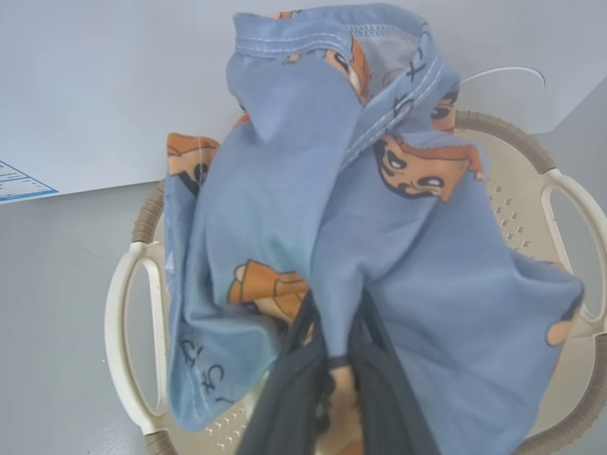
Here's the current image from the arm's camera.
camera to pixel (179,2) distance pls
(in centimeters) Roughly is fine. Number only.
18

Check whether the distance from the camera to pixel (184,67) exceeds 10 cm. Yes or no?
Yes

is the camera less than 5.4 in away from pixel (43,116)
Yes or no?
No

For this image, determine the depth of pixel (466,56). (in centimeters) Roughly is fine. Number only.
23

